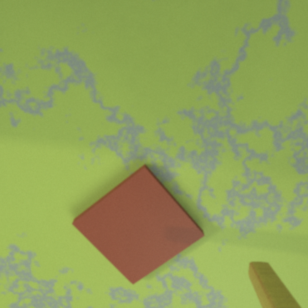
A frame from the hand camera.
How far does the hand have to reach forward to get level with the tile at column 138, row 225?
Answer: 0.043 metres.
